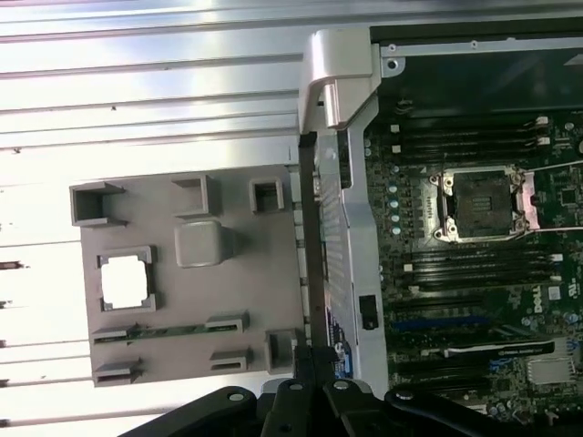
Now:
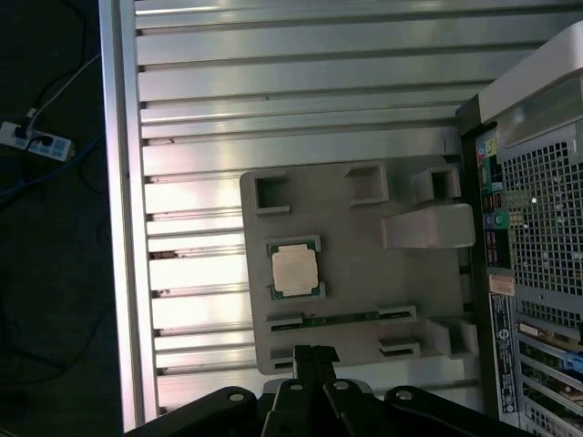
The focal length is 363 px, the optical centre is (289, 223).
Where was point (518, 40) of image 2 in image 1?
hidden
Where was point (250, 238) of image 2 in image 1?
[85, 249]
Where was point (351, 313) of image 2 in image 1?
[186, 325]
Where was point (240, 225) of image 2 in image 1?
[79, 236]
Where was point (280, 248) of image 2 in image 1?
[110, 259]
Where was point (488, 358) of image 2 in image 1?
hidden
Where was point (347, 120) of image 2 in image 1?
[189, 130]
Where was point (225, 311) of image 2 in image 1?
[66, 322]
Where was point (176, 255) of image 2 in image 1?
[19, 265]
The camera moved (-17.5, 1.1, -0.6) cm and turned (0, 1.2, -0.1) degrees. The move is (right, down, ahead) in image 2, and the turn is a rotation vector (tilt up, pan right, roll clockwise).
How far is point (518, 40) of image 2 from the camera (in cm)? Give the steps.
Match in image 1: hidden, so can't triangulate
Depth by eye ≈ 38.9 cm
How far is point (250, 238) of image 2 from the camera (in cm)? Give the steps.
Match in image 1: (85, 249)
Lens distortion: small
With the camera's turn undone = (85, 249) rotated by (0, -1.2, 0.1) degrees = (75, 249)
Parallax in x = 75 − 250 = -175 px
Pixels from centre = 75 − 289 = -214 px
Depth = (focal length × move right − pixels from centre × move ahead) / parallax = (363 × (-17.5) − (-214) × (-0.6)) / (-175) = (-6352.5 − 128.4) / (-175) = -6480.9 / (-175) = 37.0 cm
